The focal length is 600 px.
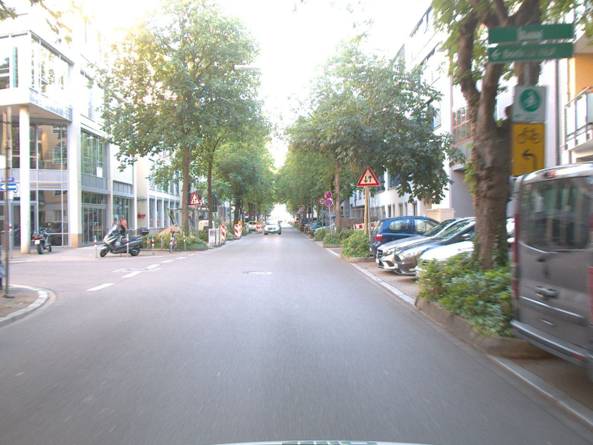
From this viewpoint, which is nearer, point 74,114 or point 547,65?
point 547,65

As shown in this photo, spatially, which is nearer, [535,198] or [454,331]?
[535,198]

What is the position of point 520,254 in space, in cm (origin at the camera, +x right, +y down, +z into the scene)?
(235, 32, 628)

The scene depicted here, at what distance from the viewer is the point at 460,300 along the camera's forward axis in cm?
862

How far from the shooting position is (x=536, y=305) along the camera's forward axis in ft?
19.0

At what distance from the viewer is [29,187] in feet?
92.5

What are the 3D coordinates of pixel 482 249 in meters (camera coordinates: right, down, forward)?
(2.89, 0.40, 9.29)

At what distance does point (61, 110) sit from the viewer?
30997 mm

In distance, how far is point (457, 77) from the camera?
9.61m

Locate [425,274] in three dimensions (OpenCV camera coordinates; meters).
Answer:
(2.20, 0.85, 10.20)

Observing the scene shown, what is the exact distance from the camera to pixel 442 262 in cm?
1171

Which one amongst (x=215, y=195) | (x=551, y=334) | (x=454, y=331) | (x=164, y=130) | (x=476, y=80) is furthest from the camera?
(x=215, y=195)

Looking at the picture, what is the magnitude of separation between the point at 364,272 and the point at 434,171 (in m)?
5.59

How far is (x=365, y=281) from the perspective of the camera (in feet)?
48.8

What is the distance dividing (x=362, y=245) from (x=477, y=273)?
13406 mm

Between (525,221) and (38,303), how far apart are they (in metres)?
8.84

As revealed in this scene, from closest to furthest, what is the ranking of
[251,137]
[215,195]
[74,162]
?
[74,162]
[251,137]
[215,195]

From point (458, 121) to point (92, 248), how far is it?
67.5 ft

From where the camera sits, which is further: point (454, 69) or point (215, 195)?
point (215, 195)

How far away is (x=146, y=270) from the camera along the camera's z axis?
17521mm

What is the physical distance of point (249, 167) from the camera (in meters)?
57.1

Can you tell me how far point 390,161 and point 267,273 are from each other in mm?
7153

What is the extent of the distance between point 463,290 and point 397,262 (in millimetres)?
6164
